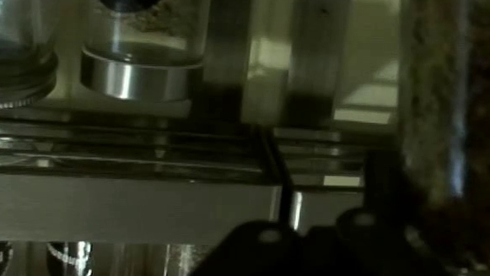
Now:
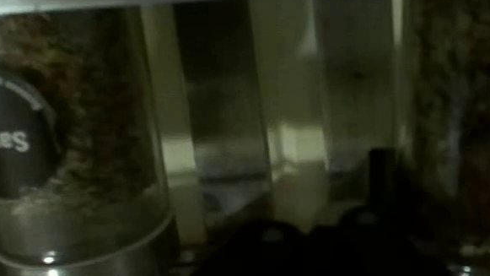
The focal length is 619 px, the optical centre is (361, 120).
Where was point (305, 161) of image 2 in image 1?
[274, 68]
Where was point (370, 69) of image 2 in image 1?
[333, 8]
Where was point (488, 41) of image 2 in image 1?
moved
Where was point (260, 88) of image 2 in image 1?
[253, 6]
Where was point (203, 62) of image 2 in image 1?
out of view
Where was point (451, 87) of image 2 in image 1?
moved
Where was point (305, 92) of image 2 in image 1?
[285, 16]
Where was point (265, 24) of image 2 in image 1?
out of view
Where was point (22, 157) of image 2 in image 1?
out of view
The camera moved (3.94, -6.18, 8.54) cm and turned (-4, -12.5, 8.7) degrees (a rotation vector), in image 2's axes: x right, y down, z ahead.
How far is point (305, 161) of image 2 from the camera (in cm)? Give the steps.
Match in image 1: (274, 68)
Lens distortion: small
Corrected for the turn = (274, 68) rotated by (4, 12.5, -8.7) degrees = (399, 28)
Disparity in y = 28 - 161 = -133 px
Pixels from centre = 28 - 120 = -92 px
Depth = (focal length * move down - pixels from centre * move ahead) / disparity = (619 * (-6.18) - (-92) * 8.54) / (-133) = (-3825.42 - (-785.68)) / (-133) = -3039.74 / (-133) = 22.9 cm
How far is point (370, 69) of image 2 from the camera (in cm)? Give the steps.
Match in image 1: (333, 8)
Lens distortion: small
Corrected for the turn = (333, 8) rotated by (4, 12.5, -8.7) degrees = (449, -44)
Disparity in y = -44 - 69 = -113 px
Pixels from centre = -44 - 120 = -164 px
Depth = (focal length * move down - pixels from centre * move ahead) / disparity = (619 * (-6.18) - (-164) * 8.54) / (-113) = (-3825.42 - (-1400.56)) / (-113) = -2424.86 / (-113) = 21.5 cm
